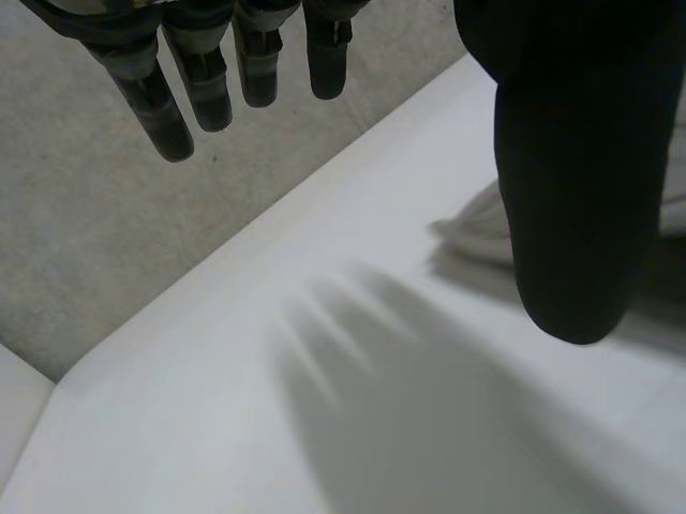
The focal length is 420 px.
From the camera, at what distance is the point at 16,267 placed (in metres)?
0.525

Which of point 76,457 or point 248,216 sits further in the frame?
point 248,216

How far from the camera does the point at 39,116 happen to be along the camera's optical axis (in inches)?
19.51

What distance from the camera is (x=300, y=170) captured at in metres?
0.624

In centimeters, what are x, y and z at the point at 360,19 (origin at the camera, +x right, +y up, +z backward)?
(2.4, 34.8, -60.4)

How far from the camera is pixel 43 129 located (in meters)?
0.500

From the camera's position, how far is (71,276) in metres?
0.550

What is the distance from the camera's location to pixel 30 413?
475 millimetres

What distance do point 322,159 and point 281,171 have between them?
65 millimetres

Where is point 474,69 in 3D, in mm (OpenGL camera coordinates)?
(183, 270, -588)

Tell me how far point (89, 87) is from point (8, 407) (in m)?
0.380

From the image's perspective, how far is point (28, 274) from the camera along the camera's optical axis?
0.532 m

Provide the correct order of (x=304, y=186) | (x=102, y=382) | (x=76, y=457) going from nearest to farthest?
(x=76, y=457) < (x=102, y=382) < (x=304, y=186)

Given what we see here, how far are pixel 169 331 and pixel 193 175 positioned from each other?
0.230 meters

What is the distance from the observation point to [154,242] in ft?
1.891

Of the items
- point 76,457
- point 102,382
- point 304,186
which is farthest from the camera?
point 304,186

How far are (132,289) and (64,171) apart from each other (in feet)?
0.564

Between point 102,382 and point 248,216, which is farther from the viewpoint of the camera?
point 248,216

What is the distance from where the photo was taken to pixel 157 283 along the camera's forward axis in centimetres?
58.9

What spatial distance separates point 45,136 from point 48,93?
0.050 metres

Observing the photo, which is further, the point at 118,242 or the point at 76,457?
the point at 118,242

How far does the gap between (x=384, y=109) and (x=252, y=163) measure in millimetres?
221

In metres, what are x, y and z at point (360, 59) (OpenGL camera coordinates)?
(0.025, 0.297, -0.618)
